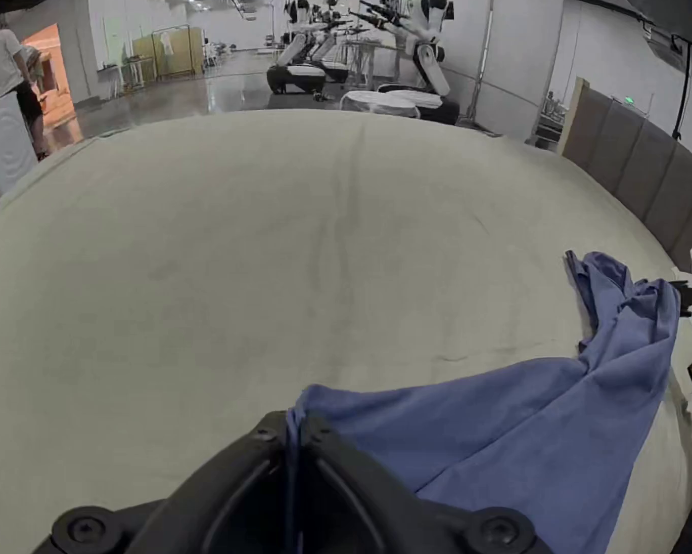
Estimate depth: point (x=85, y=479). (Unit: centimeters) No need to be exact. Seen from the camera, point (x=85, y=479) lies at a depth of 10 cm.
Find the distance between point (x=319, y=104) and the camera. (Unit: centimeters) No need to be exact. Point (x=319, y=104) sits 277 cm from the camera.
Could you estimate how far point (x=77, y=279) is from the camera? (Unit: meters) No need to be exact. From where the picture was taken, point (x=77, y=279) is about 0.22 m away.
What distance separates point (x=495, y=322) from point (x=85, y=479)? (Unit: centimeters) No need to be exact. In the real scene, point (x=495, y=322) and point (x=85, y=479) are separated by 36 cm, point to point.
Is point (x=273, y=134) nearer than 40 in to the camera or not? yes
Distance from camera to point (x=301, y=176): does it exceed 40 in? no
